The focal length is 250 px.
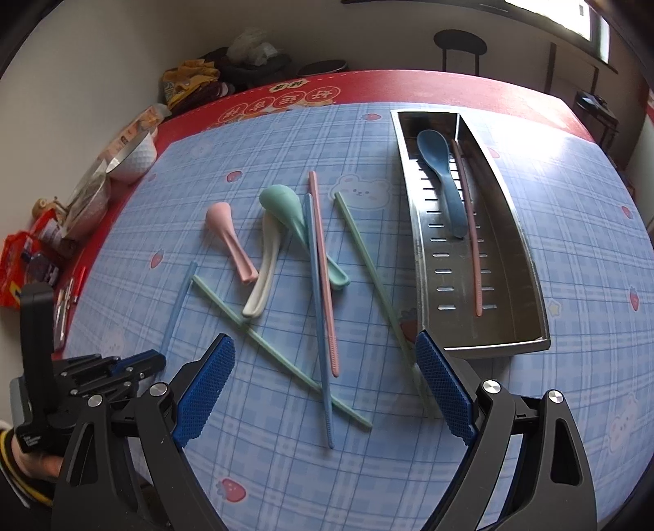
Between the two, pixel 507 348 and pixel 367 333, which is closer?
pixel 507 348

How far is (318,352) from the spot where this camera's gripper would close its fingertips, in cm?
5.5

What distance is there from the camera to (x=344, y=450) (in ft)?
0.48

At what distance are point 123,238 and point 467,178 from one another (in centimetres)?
52.9

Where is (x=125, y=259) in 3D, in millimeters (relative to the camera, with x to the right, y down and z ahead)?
(-314, -19, 314)

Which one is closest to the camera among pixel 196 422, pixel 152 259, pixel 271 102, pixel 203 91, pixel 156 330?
pixel 196 422

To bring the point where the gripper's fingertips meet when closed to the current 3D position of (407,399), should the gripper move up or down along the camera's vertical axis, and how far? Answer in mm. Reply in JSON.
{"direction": "down", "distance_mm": 54}

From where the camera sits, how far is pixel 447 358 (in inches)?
3.29

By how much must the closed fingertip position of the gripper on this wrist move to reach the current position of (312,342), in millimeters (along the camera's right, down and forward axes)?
(-8, 19, 62)

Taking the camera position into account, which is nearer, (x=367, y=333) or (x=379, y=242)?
(x=367, y=333)

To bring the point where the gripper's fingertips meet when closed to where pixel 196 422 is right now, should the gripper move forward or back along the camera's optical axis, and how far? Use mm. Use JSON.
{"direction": "back", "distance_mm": 60}

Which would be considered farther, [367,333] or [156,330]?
[156,330]

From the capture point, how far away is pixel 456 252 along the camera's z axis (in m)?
0.20

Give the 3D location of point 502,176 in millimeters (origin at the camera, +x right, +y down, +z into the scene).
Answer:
(208, -110, 223)

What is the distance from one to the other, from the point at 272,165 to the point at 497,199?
272 mm

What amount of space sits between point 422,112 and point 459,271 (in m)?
0.20

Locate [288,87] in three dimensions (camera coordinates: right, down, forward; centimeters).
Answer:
(-7.9, -42.8, 47.1)

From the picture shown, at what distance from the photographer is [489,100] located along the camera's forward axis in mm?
305

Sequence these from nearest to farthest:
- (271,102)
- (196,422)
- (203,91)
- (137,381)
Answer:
(196,422)
(137,381)
(271,102)
(203,91)

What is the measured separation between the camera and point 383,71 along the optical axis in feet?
1.39

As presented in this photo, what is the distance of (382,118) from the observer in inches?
12.51

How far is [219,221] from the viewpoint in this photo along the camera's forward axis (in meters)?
0.26

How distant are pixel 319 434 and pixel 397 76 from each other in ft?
1.97

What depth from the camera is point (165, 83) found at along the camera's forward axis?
70.9 cm

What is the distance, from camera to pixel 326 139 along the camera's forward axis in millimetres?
317

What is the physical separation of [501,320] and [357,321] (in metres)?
0.12

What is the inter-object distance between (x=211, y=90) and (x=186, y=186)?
666 millimetres
